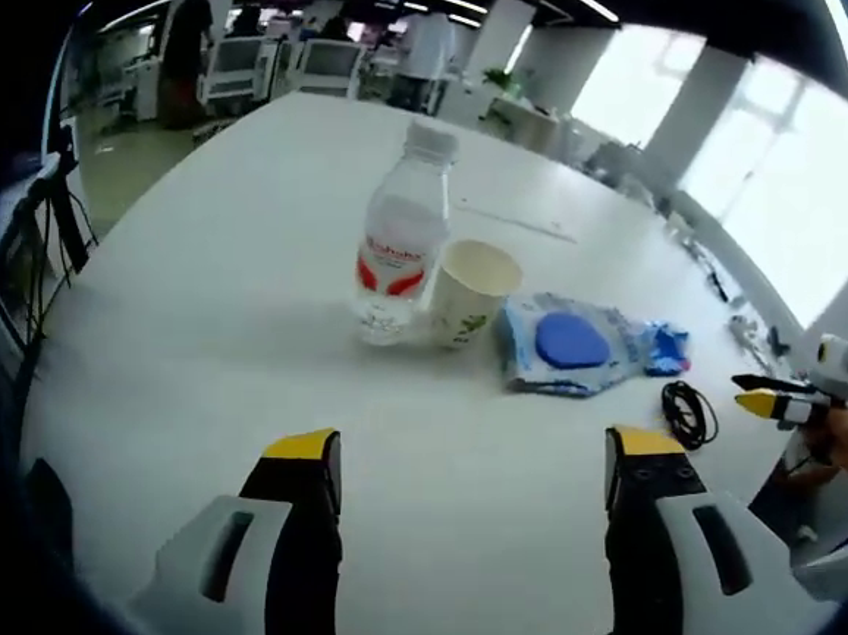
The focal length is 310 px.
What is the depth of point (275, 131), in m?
0.480
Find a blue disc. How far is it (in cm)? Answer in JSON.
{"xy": [569, 343], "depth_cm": 33.0}
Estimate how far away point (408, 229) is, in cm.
17.9
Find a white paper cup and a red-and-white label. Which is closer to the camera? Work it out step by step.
White paper cup: at (479, 273), depth ≈ 27.8 cm
Red-and-white label: at (390, 270), depth ≈ 19.7 cm
Depths: 19.7 < 27.8
Closer: red-and-white label
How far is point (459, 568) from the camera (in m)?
0.151
